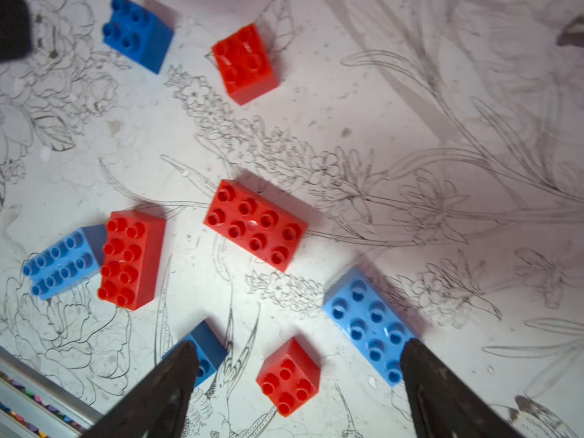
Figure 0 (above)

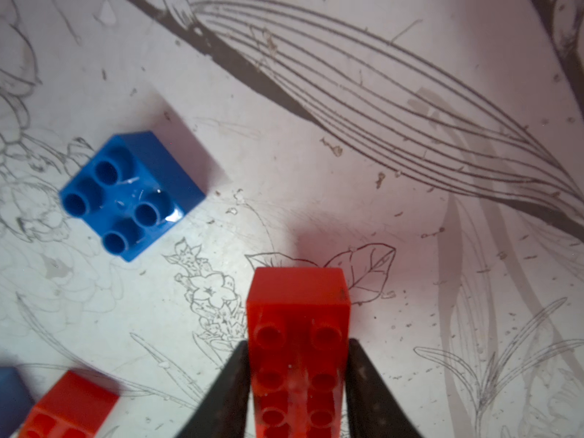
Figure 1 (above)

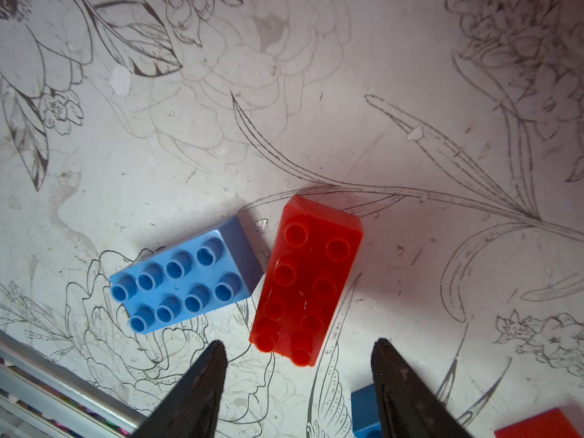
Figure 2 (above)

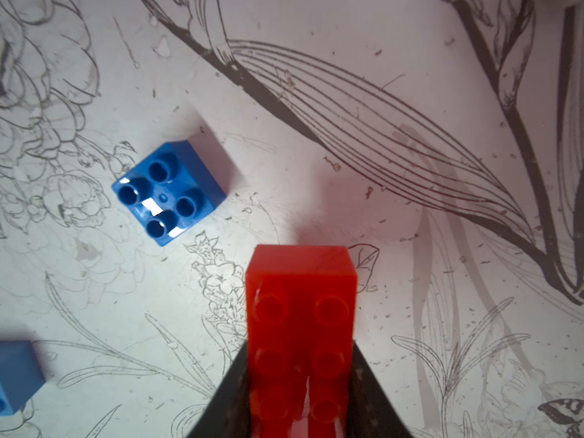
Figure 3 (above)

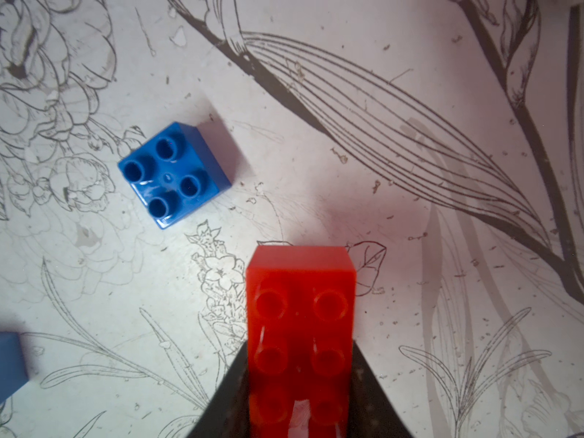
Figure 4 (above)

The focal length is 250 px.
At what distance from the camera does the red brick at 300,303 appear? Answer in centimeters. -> 7.2 centimetres
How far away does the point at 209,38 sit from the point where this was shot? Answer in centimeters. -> 10.9 centimetres
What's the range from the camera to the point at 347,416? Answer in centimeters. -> 7.8 centimetres
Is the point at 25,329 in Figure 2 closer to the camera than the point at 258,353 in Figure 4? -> No
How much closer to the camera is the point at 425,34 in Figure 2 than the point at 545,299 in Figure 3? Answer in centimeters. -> 5.3 centimetres
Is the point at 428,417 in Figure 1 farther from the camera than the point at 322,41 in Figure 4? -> Yes
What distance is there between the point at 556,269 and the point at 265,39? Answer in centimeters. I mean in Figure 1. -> 15.2 centimetres
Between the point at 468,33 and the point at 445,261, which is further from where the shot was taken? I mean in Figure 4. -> The point at 445,261
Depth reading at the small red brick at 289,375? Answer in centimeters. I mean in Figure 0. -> 16.6 centimetres
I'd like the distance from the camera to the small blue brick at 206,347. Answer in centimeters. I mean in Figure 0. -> 18.4 centimetres
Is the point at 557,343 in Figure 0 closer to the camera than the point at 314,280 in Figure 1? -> No
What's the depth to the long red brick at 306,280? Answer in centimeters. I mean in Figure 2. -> 10.0 centimetres
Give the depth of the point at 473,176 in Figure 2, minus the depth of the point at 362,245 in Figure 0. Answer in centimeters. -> -7.3 centimetres
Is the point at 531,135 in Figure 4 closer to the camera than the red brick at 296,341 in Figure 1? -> No
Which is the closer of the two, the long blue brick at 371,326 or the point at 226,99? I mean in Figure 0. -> The long blue brick at 371,326
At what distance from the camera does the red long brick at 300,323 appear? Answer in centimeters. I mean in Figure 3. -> 7.0 centimetres
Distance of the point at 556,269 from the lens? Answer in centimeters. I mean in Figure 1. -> 10.7 centimetres
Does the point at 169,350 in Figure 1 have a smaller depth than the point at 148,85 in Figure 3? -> No
